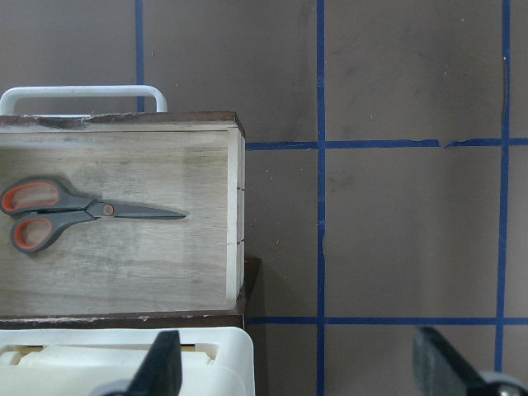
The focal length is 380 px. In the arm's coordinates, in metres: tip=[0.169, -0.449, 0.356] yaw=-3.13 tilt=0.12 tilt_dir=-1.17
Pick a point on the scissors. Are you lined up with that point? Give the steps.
Scissors: at (50, 208)
Going straight down, the gripper lands at: (289, 243)
Error right in the image ~ -0.251 m
Error up in the image ~ 0.055 m
Image right, in the arm's axes = (cos(yaw), sin(yaw)) = (cos(-3.13), sin(-3.13)) = (-1.000, -0.012)
Image up, in the arm's axes = (-sin(yaw), cos(yaw)) = (0.012, -1.000)
Move = error right * image right + error up * image up = -0.251 * (-1.000, -0.012) + 0.055 * (0.012, -1.000) = (0.252, -0.052) m
New position = tip + move = (0.169, -0.449) + (0.252, -0.052) = (0.421, -0.501) m
Distance to move = sqrt(0.252**2 + (-0.052)**2) = 0.257 m
Lined up (within 0.02 m)? 0.257 >= 0.02, so no
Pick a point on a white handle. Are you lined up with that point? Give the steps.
White handle: at (11, 95)
Going straight down, the gripper lands at: (289, 243)
Error right in the image ~ -0.273 m
Error up in the image ~ 0.168 m
Image right, in the arm's axes = (cos(yaw), sin(yaw)) = (cos(-3.13), sin(-3.13)) = (-1.000, -0.012)
Image up, in the arm's axes = (-sin(yaw), cos(yaw)) = (0.012, -1.000)
Move = error right * image right + error up * image up = -0.273 * (-1.000, -0.012) + 0.168 * (0.012, -1.000) = (0.275, -0.165) m
New position = tip + move = (0.169, -0.449) + (0.275, -0.165) = (0.444, -0.614) m
Distance to move = sqrt(0.275**2 + (-0.165)**2) = 0.321 m
Lined up (within 0.02 m)? 0.321 >= 0.02, so no
